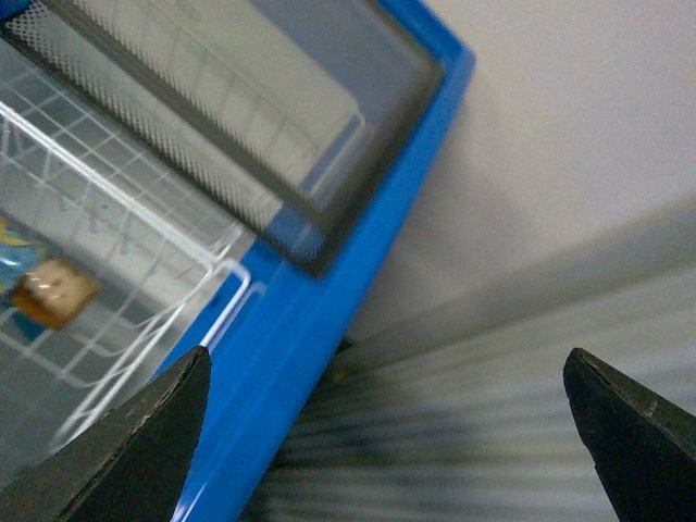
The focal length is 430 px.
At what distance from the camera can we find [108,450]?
0.068 metres

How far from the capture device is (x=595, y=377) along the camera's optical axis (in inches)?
3.50

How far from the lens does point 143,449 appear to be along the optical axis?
73mm

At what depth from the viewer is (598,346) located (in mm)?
485

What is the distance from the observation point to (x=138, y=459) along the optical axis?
0.238 ft

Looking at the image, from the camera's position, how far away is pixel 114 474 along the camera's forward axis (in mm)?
67

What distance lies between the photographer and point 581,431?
94 millimetres

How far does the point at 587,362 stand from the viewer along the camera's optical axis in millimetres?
93

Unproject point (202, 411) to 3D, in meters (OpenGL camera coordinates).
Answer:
(-0.033, -0.033, -0.097)

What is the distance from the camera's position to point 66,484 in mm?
62

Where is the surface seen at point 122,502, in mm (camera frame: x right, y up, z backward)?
(-36, -38, -69)

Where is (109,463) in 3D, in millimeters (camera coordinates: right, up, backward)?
(-37, -30, -66)

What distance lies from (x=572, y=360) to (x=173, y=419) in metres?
0.087

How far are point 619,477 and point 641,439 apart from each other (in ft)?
0.037
